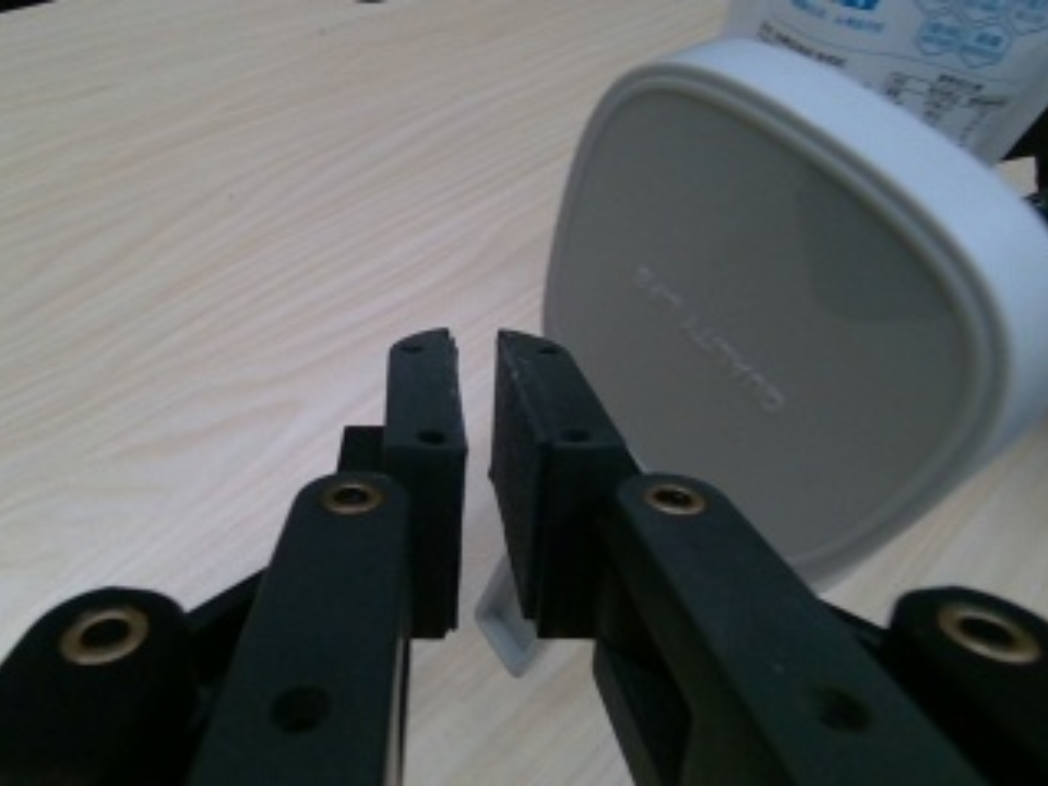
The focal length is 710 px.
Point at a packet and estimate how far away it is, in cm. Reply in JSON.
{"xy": [967, 60], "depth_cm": 22.4}
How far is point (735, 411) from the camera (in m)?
0.112
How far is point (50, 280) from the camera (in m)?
0.300
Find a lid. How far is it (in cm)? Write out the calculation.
Location: (813, 319)
Edge pixels: (582, 154), (1001, 445)
Span in the image = √((1001 − 582)² + (445 − 154)²) = 510 px
Physical span ≈ 7.2 cm
Distance from the camera = focal length × physical span ÷ span in the image = 710 × 7.2 ÷ 510 = 10.0 cm
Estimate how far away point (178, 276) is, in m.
0.309
